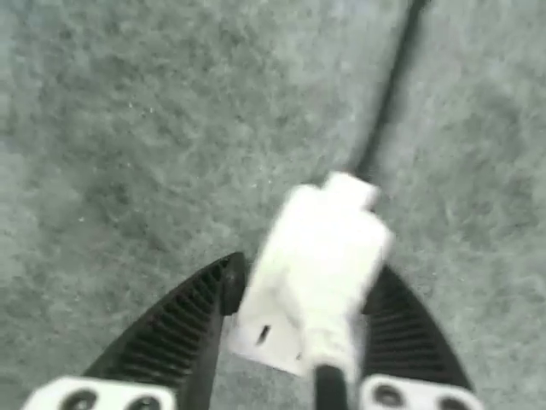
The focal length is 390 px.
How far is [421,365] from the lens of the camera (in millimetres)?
81

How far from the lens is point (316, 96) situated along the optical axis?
11.2 centimetres

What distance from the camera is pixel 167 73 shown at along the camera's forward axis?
0.111 m

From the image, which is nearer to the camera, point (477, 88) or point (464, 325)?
point (477, 88)

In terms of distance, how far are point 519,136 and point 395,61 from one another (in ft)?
0.144

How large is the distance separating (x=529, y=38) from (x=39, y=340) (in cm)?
18.6

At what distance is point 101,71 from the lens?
4.42 inches

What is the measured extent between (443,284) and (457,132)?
0.051m

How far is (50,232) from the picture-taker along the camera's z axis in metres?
0.127

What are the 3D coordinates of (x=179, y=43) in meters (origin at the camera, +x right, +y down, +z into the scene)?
(-0.025, -0.044, 0.109)

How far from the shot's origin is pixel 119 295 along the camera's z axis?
0.134 metres

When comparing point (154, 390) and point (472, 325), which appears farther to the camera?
point (472, 325)

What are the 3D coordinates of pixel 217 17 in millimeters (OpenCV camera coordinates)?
(-14, -50, 107)

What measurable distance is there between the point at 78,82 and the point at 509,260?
146mm

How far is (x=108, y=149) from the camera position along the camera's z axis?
11.9cm

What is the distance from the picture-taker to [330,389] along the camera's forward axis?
0.073 metres

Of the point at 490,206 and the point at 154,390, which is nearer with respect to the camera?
the point at 154,390
